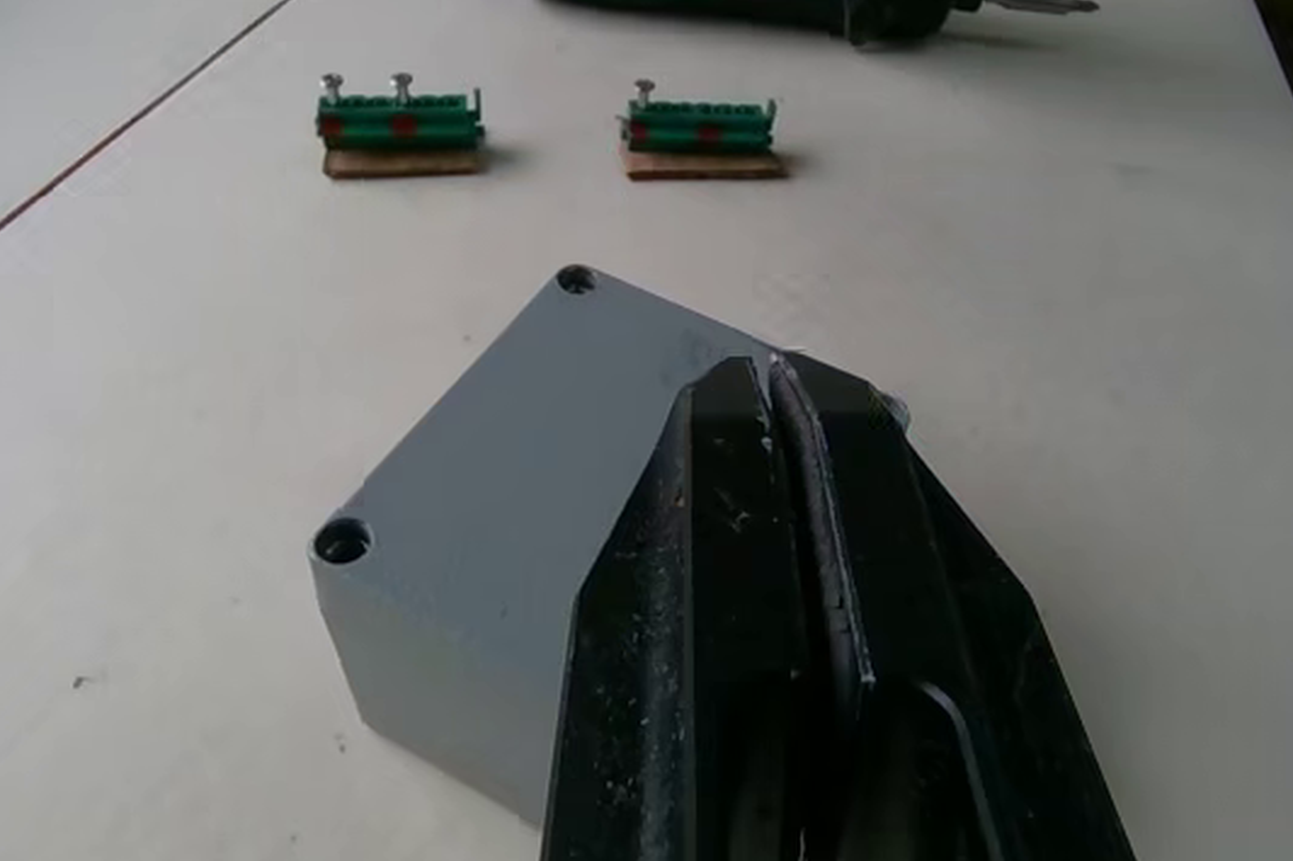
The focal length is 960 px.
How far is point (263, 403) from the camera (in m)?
0.221
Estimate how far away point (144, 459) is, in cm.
20.7
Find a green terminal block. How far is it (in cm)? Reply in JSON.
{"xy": [714, 129], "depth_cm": 29.9}
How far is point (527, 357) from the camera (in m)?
0.167
